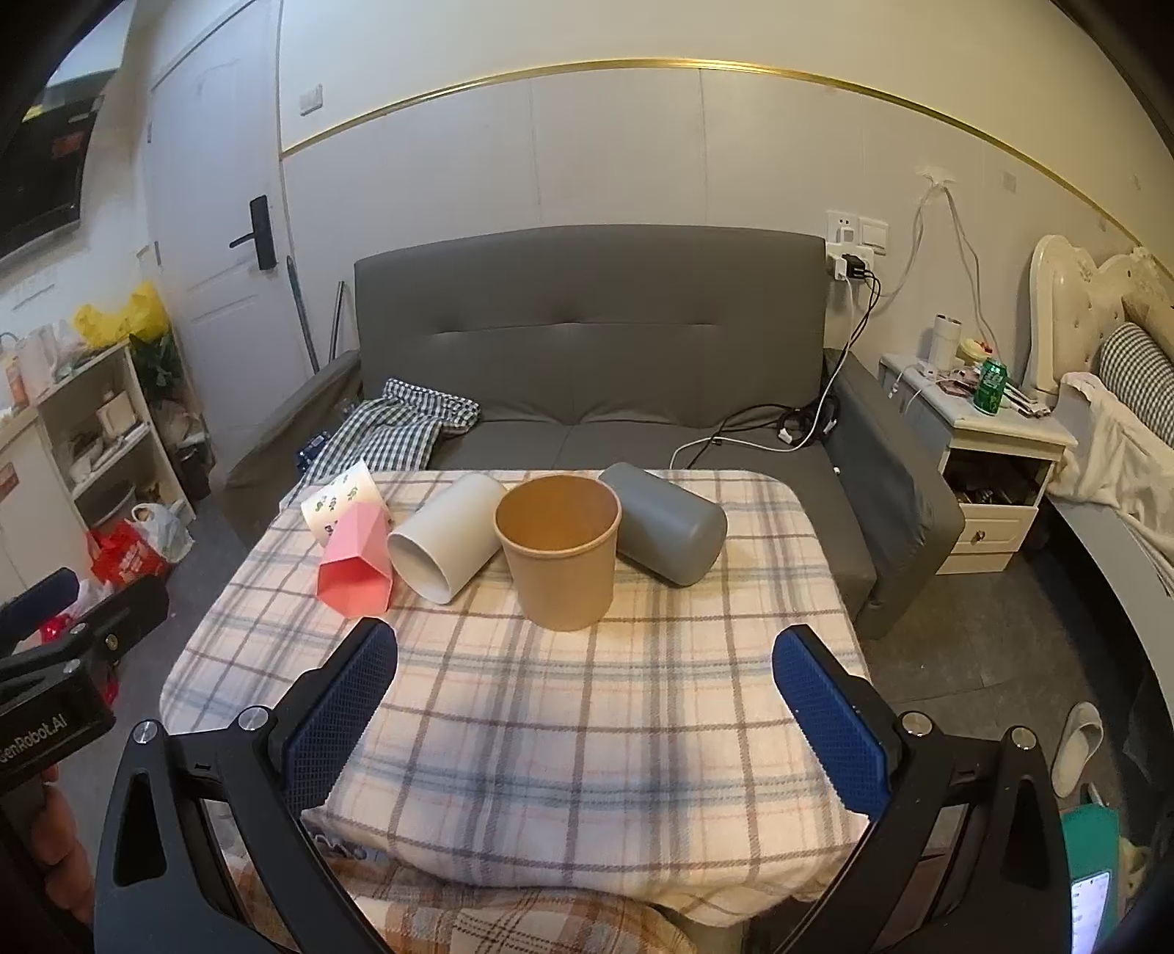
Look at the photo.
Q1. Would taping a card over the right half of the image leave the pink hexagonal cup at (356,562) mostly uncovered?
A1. yes

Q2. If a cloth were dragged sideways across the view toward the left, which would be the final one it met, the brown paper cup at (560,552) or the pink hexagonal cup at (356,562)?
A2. the pink hexagonal cup

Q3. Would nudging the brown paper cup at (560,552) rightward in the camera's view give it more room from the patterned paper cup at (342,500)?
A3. yes

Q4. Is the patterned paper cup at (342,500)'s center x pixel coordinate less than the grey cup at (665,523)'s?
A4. yes

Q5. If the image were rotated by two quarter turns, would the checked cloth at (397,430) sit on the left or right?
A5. right

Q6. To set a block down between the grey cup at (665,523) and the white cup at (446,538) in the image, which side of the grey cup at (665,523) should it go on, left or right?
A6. left

